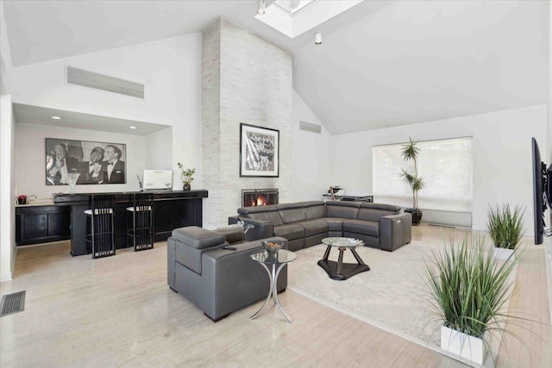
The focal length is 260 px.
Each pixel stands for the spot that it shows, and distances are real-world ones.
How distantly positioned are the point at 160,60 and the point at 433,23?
212 inches

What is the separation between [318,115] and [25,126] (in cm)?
751

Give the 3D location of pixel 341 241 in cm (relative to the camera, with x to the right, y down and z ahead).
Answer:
(90, 80, 364)

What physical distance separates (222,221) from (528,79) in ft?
22.4

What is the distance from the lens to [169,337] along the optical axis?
2156 mm

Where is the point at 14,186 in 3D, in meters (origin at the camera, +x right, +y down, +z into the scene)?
(-4.47, 0.04, 4.50)

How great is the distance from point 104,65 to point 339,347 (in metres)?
5.62

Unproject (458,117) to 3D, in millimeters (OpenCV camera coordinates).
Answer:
(4691, -1708, 6770)

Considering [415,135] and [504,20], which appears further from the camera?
[415,135]

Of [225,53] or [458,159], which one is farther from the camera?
[458,159]

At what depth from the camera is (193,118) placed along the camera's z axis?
19.8ft

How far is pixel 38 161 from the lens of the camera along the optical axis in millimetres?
5312

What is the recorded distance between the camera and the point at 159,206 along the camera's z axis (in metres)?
5.34

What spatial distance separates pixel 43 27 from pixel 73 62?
1106mm

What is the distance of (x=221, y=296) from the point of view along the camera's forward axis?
2.37m

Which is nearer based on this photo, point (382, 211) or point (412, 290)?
point (412, 290)

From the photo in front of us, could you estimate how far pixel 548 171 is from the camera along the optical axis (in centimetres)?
232

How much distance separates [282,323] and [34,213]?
17.2 feet

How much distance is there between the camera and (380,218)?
474 centimetres

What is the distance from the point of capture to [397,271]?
3670mm

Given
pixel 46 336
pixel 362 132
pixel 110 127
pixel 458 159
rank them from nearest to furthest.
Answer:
pixel 46 336 < pixel 110 127 < pixel 458 159 < pixel 362 132

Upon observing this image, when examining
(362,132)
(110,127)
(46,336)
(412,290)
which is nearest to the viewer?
(46,336)

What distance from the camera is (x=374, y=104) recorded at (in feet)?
24.4
